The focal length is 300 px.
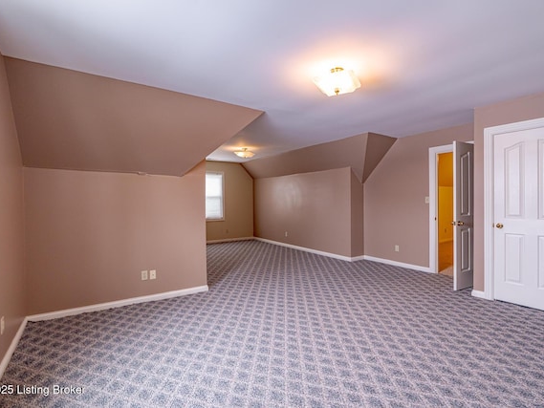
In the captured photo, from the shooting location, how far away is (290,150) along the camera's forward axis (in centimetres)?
650

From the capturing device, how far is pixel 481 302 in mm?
3459

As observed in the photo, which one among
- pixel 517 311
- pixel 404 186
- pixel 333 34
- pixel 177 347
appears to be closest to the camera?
pixel 333 34

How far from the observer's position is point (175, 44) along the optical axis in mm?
2132

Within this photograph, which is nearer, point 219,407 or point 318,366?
point 219,407

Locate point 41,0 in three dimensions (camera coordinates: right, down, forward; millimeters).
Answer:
(-1275, -1130, 1694)

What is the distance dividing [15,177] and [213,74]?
83.4 inches

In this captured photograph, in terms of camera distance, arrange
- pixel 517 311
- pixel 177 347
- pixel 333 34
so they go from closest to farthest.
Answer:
pixel 333 34
pixel 177 347
pixel 517 311

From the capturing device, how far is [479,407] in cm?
173

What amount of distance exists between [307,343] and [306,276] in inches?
90.1

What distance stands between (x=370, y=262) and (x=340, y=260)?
593 mm

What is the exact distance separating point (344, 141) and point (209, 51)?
12.0 ft

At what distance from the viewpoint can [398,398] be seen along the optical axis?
1.83 m

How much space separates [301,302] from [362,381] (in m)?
1.61

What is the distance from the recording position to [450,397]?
1821 mm

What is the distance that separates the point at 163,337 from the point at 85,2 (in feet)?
8.47

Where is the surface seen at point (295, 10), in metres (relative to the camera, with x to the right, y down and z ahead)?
(0.14, -1.15, 1.74)

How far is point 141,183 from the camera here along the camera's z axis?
12.5ft

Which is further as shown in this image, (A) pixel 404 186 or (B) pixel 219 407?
(A) pixel 404 186

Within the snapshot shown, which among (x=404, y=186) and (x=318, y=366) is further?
(x=404, y=186)

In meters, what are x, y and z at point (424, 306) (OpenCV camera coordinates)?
(1.79, 1.20, 3.39)

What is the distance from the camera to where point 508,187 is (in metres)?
3.39

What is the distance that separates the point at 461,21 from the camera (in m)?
1.84
